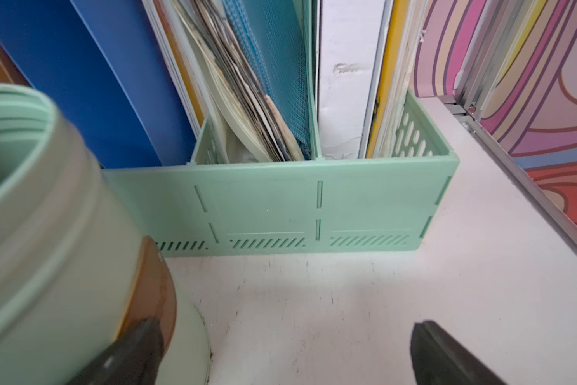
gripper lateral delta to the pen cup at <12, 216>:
left 3 inches
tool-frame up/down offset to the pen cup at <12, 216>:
up 2 inches
